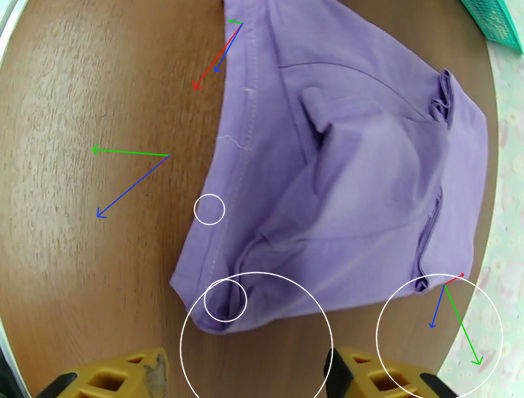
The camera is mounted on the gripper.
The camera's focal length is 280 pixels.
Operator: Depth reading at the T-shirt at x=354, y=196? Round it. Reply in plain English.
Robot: Maybe 18 cm.
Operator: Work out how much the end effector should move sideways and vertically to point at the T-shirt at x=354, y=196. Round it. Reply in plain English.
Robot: I'd say 7 cm to the right and 1 cm up.
